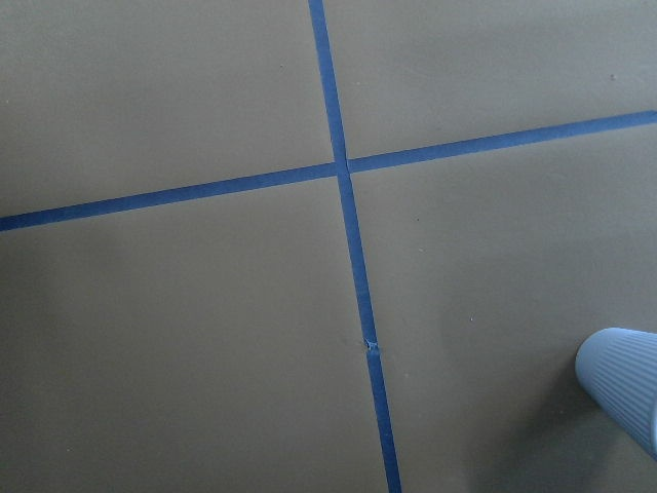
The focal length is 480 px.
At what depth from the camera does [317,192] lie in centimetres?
35.0

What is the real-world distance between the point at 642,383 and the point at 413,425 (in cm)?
15.4

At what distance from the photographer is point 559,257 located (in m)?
0.354

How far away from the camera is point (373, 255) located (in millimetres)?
353

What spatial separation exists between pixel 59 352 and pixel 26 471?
0.095 metres

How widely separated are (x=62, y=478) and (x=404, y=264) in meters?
0.303

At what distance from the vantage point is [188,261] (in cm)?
35.1

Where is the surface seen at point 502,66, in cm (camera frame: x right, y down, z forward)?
(12.6, -13.3, 34.7)

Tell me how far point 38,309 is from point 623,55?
1.536 feet

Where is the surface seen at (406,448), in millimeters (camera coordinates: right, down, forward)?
(58, 150, 359)

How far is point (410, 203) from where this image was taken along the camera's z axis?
1.152 ft

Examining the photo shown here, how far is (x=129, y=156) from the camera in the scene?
0.348m

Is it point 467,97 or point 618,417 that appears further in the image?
point 467,97

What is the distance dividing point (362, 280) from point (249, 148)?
12.8 cm

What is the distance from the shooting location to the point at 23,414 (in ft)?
1.163

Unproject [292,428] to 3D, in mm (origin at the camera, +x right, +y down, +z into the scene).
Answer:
(-28, 134, 357)

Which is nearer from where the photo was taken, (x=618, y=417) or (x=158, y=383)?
(x=618, y=417)

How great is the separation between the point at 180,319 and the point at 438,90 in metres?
0.253

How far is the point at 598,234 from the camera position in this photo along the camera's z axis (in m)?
0.354

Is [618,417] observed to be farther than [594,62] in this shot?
No

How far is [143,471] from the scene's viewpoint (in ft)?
1.172
